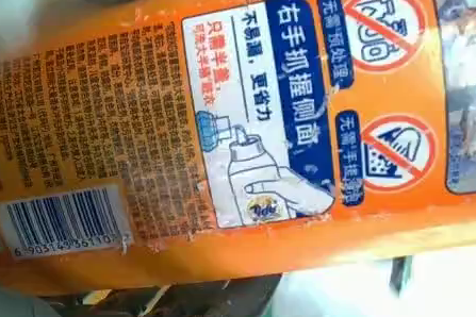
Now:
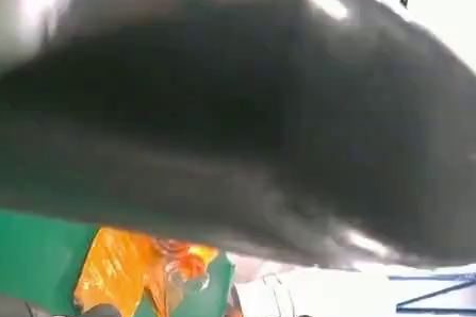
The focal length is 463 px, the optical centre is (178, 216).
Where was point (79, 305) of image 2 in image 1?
out of view
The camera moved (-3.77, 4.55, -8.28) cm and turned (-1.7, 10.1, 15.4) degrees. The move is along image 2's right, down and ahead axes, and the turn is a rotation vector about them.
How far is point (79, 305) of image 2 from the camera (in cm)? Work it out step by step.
Same point in image 1: out of view, so can't triangulate
Depth by eye: about 46.8 cm
